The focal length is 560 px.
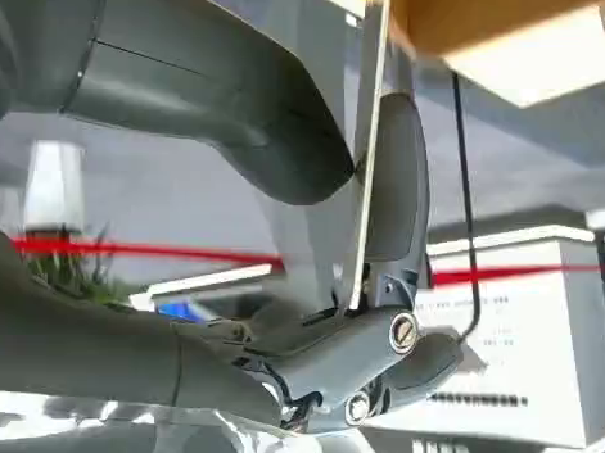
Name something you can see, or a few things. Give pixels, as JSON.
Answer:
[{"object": "thin card", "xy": [374, 96]}]

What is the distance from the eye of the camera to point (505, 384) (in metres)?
5.28

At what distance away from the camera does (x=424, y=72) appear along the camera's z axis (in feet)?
7.28

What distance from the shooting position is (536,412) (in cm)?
503.1

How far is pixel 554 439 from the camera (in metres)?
4.87

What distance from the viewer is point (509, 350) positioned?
5299mm

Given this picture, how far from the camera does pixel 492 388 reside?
5.36 m

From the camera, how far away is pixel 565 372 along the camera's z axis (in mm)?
4900

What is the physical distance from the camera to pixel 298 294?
3.972 ft
